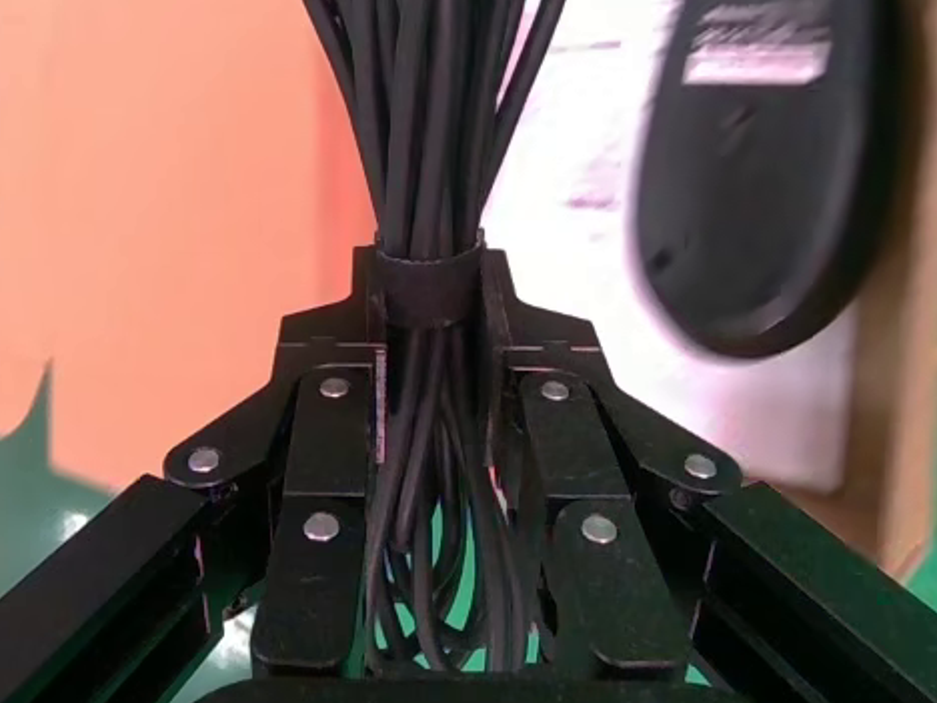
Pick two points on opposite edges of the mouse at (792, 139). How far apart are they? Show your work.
True size: about 6.1 cm
Endpoints: (649, 113), (895, 159)
Size in the image = sqrt((895 - 649)^2 + (159 - 113)^2) = 250 px
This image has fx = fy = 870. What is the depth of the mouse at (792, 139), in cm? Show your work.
Depth = focal length * true size / size in the image = 870 * 6.1 / 250 = 21.2 cm
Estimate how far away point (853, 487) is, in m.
0.219
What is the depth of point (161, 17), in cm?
35.8
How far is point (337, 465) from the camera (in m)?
0.105
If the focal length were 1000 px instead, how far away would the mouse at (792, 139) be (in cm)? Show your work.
Depth = focal length * true size / size in the image = 1000 * 6.1 / 250 = 24.4 cm
